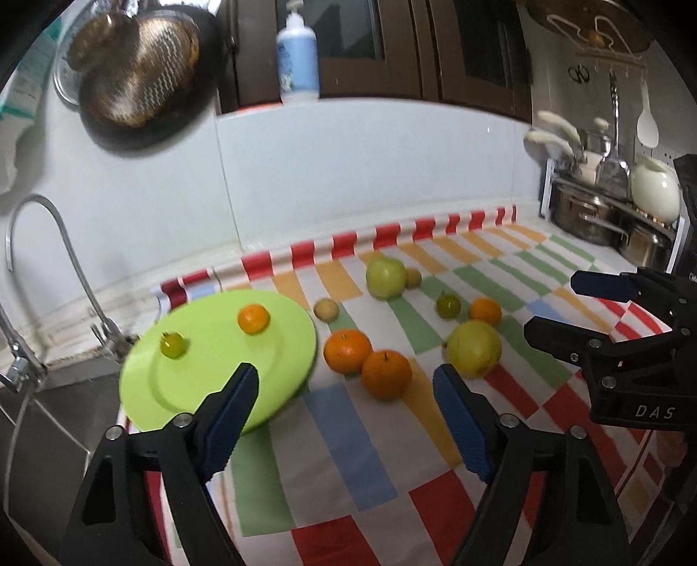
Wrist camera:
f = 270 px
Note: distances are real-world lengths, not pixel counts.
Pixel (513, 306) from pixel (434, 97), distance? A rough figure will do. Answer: 419 mm
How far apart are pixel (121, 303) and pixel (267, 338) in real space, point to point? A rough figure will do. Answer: 287 mm
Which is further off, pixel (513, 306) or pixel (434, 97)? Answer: Pixel (434, 97)
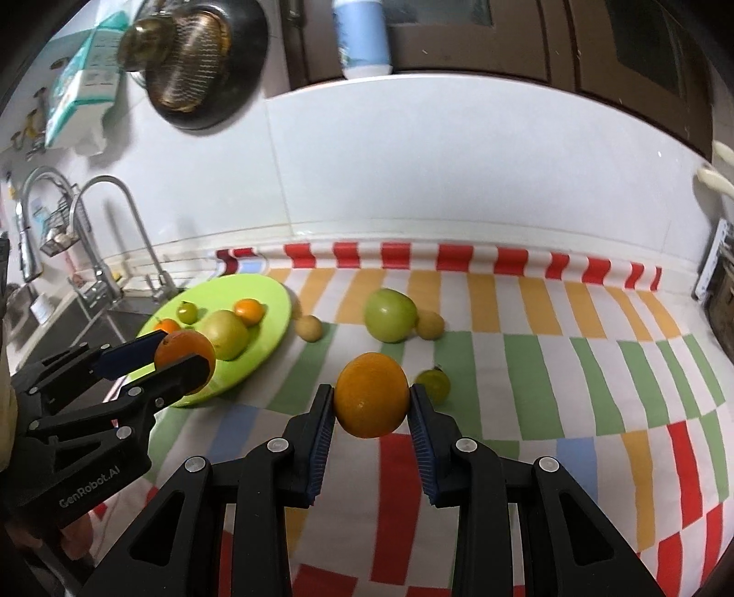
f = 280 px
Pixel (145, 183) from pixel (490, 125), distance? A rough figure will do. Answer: 566 mm
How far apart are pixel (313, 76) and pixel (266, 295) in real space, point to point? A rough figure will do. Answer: 314 mm
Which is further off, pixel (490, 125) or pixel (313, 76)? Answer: Pixel (313, 76)
